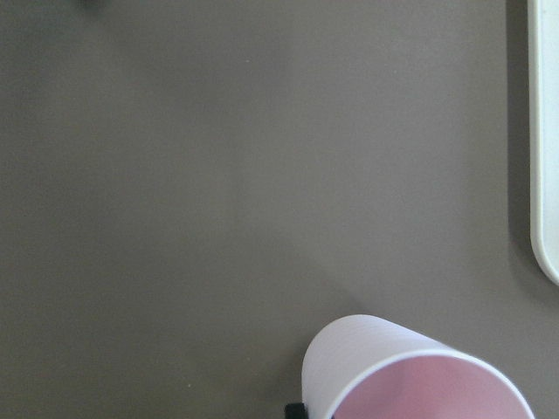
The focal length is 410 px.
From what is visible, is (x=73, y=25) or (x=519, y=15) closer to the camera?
(x=73, y=25)

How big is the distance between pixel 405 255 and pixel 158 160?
0.468 ft

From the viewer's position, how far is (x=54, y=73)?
0.691 feet

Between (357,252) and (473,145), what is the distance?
0.092 meters

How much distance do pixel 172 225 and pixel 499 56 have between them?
0.211 meters

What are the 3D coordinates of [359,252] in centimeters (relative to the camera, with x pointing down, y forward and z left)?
(2.2, 22.1, -4.3)

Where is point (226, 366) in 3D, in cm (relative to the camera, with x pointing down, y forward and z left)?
(8.0, 20.9, 2.7)

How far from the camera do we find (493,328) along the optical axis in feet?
0.742

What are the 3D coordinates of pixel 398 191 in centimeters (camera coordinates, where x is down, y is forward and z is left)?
(-1.1, 22.6, -6.6)

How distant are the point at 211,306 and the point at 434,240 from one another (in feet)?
0.416

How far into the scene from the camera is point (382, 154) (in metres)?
0.226

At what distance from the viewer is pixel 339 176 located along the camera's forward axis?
22.3 centimetres

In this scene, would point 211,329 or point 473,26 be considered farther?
point 473,26

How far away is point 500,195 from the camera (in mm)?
232

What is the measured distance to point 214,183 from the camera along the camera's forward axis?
21.5 centimetres

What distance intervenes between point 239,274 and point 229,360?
0.145ft

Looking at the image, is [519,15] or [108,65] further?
[519,15]

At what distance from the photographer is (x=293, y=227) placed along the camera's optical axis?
218 mm

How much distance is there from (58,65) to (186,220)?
0.104m

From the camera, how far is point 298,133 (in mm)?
222

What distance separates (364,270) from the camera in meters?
0.221
